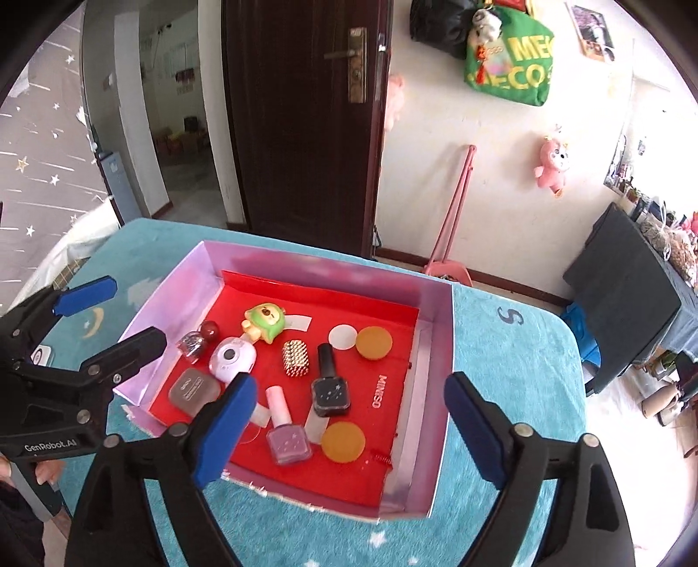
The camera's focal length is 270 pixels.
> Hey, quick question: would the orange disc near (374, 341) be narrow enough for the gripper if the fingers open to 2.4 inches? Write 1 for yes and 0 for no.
1
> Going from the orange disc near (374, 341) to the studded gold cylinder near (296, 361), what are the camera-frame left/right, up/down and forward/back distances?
3.0 inches left, 0.7 inches down and 0.7 inches back
